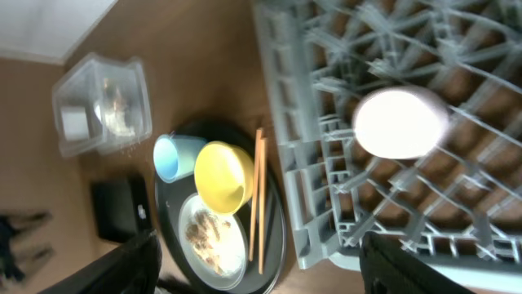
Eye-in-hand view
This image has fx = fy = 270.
1. How far away from the viewer does the round tray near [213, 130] sit (m)?
Its depth is about 0.497 metres.
2. Would moving the gripper 0.47 metres in its pointing direction leave it still before the blue cup?
no
3. Does the end effector need a leftward or rightward shift to align with the blue cup?
Left, I think.
4. right of the claw: the round tray?
no
